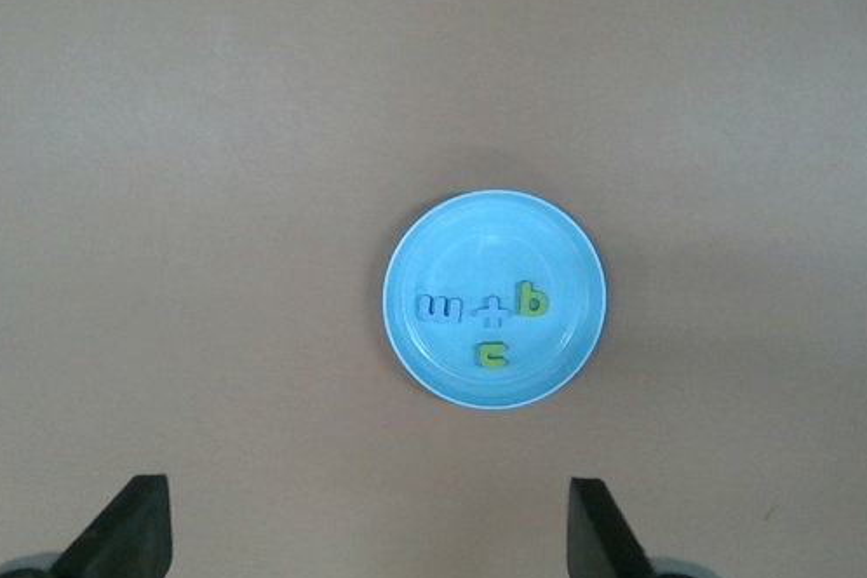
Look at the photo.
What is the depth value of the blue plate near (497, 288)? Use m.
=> Somewhere near 0.623 meters.
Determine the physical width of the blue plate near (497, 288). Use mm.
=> About 198 millimeters, judging by the image.
